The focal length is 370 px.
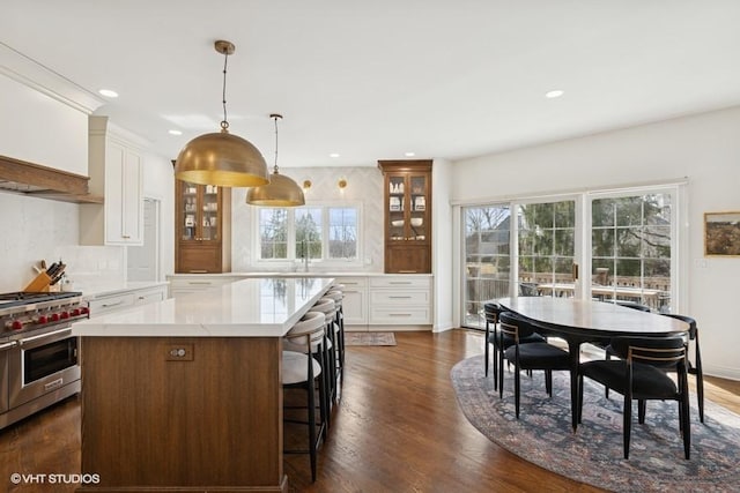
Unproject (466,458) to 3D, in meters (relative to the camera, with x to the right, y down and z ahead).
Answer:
(0.58, 1.28, 2.22)

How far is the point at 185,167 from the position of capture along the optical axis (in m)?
2.10

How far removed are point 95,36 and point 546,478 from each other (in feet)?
12.5

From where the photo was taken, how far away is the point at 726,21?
87.4 inches

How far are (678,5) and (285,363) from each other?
307 centimetres

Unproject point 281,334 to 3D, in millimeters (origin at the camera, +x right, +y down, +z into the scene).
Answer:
(-422, 419, 1756)

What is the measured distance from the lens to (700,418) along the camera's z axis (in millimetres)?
2672

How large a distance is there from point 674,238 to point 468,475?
3.48 metres

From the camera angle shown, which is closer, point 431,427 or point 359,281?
point 431,427

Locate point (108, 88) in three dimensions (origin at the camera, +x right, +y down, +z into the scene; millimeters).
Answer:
(-2227, -1347, 3133)

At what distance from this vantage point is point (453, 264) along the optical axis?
575 cm

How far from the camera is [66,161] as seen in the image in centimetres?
318

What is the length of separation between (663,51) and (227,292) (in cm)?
364

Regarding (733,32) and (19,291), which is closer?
(733,32)

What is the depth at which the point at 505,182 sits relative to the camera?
16.9 feet

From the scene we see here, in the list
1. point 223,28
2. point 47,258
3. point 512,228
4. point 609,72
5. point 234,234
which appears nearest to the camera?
point 223,28

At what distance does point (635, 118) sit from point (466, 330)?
340 cm

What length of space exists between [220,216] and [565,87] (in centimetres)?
488

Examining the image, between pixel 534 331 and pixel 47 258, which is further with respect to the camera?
pixel 47 258

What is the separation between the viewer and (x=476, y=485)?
198 cm

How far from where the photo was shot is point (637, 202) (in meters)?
4.12

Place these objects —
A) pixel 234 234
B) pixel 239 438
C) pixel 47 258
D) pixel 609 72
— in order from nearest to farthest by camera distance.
pixel 239 438 → pixel 609 72 → pixel 47 258 → pixel 234 234

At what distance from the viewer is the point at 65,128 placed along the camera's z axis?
316 cm
